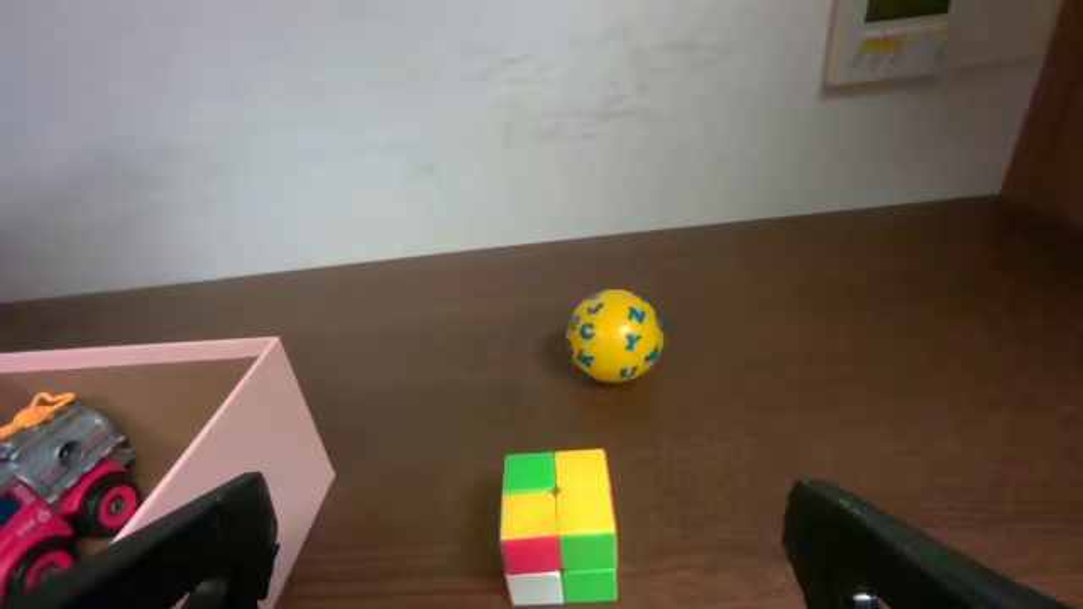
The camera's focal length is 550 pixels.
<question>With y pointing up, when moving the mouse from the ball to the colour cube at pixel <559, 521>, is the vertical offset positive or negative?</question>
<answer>negative</answer>
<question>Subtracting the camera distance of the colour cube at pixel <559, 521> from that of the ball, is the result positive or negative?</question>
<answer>positive</answer>
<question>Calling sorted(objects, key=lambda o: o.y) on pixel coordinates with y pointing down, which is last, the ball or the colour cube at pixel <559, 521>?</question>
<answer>the colour cube</answer>
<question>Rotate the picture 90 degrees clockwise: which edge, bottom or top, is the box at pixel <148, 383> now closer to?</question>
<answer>top</answer>
